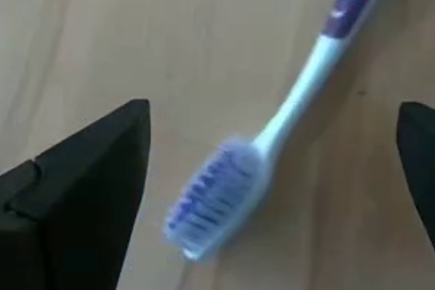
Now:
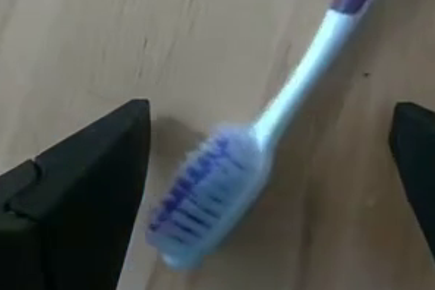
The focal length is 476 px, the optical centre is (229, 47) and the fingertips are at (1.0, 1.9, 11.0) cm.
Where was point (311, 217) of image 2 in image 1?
[318, 218]
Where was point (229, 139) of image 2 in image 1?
[235, 151]
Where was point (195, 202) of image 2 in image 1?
[208, 205]
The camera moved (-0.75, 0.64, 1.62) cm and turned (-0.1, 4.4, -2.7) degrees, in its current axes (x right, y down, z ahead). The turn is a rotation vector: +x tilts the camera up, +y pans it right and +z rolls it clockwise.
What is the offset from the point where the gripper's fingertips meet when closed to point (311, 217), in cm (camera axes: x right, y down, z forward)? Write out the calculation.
Match in image 1: (318, 218)
Lens distortion: small
Without the rotation = (318, 218) rotated by (0.1, -4.4, 2.7) degrees = (273, 218)
Shift in x = 273 - 311 = -38 px
Pixels from centre = 273 - 229 = 44 px
Depth = (focal length * move right - pixels from centre * move ahead) / shift = (476 * (-0.75) - 44 * 1.62) / (-38) = (-357 - 71.28) / (-38) = -428.28 / (-38) = 11.3 cm
Right of the camera = (x - centre x) * depth / focal length = (311 - 229) * 11.3 / 476 = 1.9 cm
Down from the camera = (y - centre y) * depth / focal length = (217 - 47) * 11.3 / 476 = 4.0 cm
Offset = (right, down, depth) - fingertips = (1.9, 4.0, 11.3) - (1.0, 1.9, 11.0) = (0.9, 2.1, 0.3) cm
Would the fingertips close on that exact spot? no
